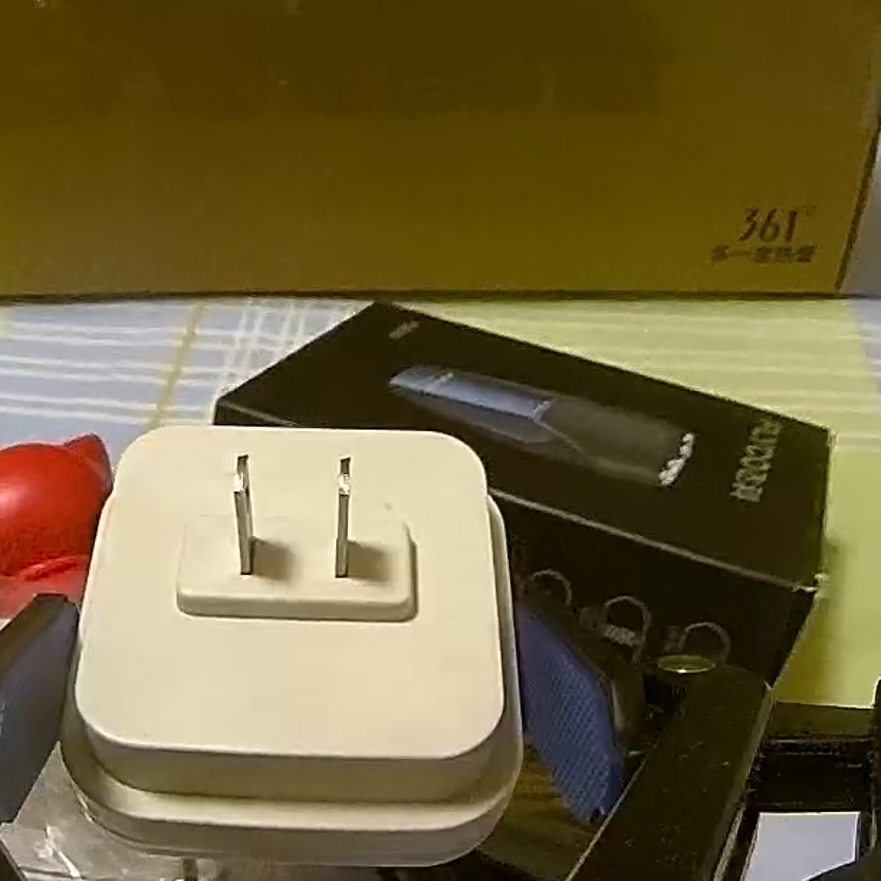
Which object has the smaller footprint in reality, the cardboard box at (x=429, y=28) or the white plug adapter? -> the white plug adapter
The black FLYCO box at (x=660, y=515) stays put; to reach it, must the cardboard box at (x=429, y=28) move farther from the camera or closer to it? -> closer
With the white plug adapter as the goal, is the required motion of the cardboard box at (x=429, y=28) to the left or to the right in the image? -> left
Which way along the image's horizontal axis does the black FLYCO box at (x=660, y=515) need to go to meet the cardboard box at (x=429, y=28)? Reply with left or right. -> left
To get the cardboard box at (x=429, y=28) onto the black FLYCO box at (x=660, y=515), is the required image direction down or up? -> down
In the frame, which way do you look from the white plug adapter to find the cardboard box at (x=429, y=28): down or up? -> up
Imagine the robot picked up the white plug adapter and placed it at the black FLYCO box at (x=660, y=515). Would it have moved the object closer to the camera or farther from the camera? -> farther
